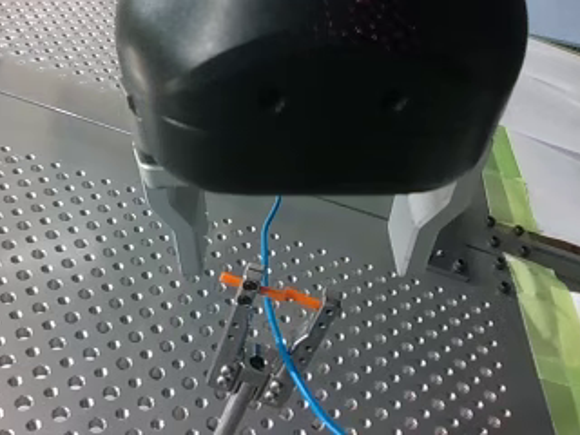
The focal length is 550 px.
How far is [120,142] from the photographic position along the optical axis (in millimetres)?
468

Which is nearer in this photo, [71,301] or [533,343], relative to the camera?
[71,301]

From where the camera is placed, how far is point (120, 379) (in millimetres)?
309

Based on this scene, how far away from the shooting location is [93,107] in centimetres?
49.3

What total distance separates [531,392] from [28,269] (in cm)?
35.6

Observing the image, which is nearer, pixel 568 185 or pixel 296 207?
pixel 296 207

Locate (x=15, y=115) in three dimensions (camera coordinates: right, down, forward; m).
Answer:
(-0.229, -0.085, 0.452)

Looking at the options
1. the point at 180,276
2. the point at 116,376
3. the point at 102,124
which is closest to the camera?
the point at 116,376

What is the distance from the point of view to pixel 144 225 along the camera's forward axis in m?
0.404

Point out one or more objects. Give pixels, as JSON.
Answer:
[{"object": "clip", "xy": [298, 298]}]

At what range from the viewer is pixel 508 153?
670 millimetres

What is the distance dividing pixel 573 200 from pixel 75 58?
1.815 feet

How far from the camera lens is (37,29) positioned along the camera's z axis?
1.839 ft

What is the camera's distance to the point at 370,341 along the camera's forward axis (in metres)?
0.388

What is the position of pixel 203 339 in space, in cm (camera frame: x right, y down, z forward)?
(-5.5, 7.8, 34.6)

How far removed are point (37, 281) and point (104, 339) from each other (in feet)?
0.198

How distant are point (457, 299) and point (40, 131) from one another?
366mm

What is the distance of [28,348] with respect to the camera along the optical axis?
306 mm
